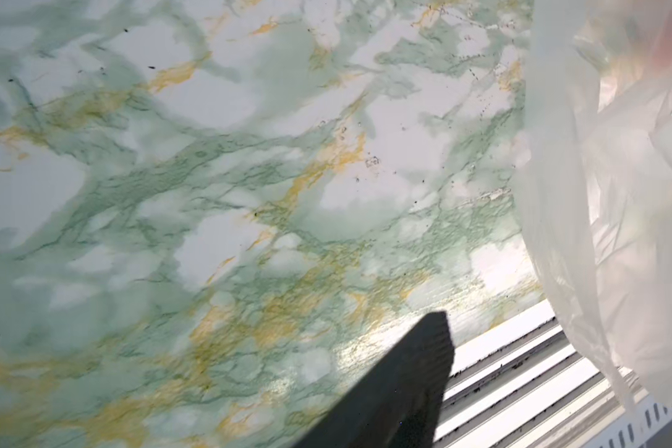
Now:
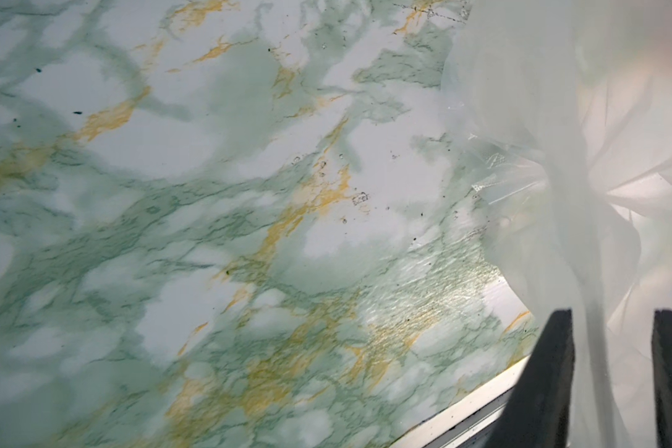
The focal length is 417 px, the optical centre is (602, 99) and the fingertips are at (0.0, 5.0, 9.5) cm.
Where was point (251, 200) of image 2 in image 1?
[282, 154]
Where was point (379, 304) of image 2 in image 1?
[381, 256]
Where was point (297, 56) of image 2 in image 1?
[331, 37]
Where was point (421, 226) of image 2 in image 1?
[422, 191]
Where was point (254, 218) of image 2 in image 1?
[282, 170]
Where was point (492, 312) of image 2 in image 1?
[478, 275]
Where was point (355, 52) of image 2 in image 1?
[378, 38]
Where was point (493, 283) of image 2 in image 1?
[481, 248]
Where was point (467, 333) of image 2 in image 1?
[455, 292]
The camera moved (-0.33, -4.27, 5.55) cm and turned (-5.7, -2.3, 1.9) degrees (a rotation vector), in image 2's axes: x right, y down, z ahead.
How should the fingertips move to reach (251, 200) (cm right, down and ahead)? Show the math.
Match in image 1: (282, 154)
Lens distortion: small
Without the rotation = (282, 154) rotated by (5.7, 2.3, -1.9) degrees = (312, 121)
Parallax in y = 121 - 200 = -79 px
Pixels from centre = 121 - 99 = 22 px
Depth = (focal length × move down - pixels from centre × move ahead) / parallax = (417 × (-4.27) - 22 × 5.55) / (-79) = (-1780.59 - 122.1) / (-79) = -1902.69 / (-79) = 24.1 cm
Right of the camera ≈ -20.5 cm
Down from the camera ≈ 5.5 cm
From the fingertips = (right, down, depth) - fingertips = (-20.5, 5.5, 24.1) - (0.0, 5.0, 9.5) = (-20.5, 0.5, 14.6) cm
Between the fingers? no
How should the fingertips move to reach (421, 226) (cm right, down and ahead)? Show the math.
Match in image 1: (422, 191)
Lens distortion: small
Without the rotation = (422, 191) rotated by (5.7, 2.3, -1.9) degrees = (447, 153)
Parallax in y = 153 - 226 = -73 px
Pixels from centre = 153 - 99 = 54 px
Depth = (focal length × move down - pixels from centre × move ahead) / parallax = (417 × (-4.27) - 54 × 5.55) / (-73) = (-1780.59 - 299.7) / (-73) = -2080.29 / (-73) = 28.5 cm
Right of the camera ≈ -12.5 cm
Down from the camera ≈ 8.2 cm
From the fingertips = (right, down, depth) - fingertips = (-12.5, 8.2, 28.5) - (0.0, 5.0, 9.5) = (-12.5, 3.2, 19.0) cm
Between the fingers? no
